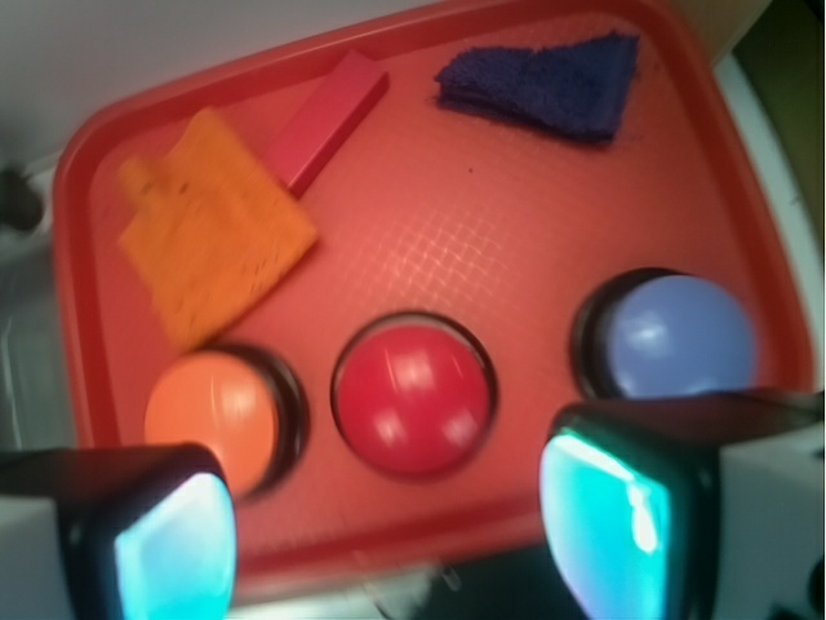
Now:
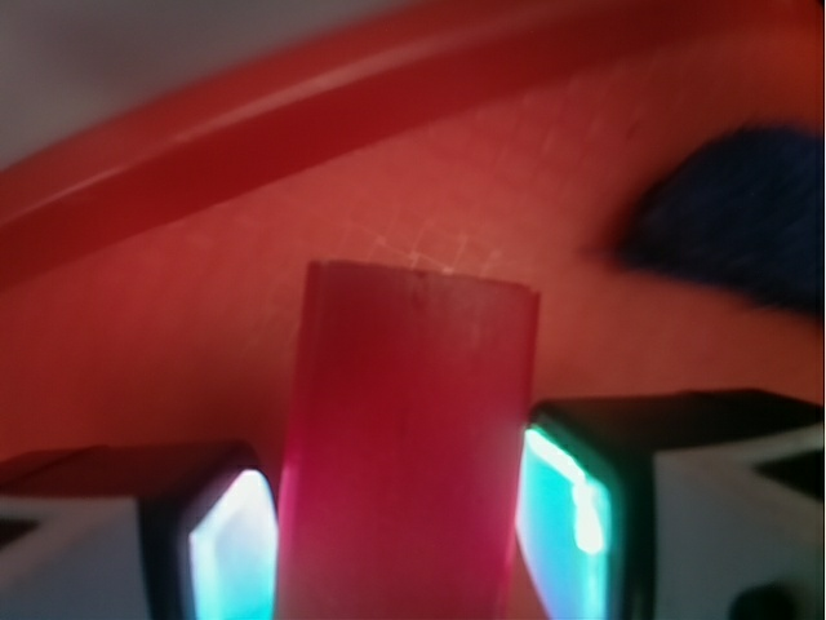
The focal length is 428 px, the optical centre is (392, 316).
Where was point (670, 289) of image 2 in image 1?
[461, 117]
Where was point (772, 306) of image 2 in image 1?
[509, 126]
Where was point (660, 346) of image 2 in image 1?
[454, 138]
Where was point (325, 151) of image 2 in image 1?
[334, 61]
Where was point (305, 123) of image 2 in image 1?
[328, 51]
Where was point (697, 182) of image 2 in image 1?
[454, 64]
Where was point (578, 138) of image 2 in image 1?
[429, 61]
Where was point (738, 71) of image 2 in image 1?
[505, 37]
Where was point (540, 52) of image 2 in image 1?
[414, 29]
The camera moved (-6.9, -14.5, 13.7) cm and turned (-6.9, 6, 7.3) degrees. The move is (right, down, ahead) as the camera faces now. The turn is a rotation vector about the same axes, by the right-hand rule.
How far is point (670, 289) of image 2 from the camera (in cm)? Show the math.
Same point in image 1: (461, 117)
Lens distortion: too large to triangulate
Depth by eye: about 10.0 cm
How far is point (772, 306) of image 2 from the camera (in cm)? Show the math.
Same point in image 1: (509, 126)
Lens distortion: too large to triangulate
Depth by eye: about 10.0 cm
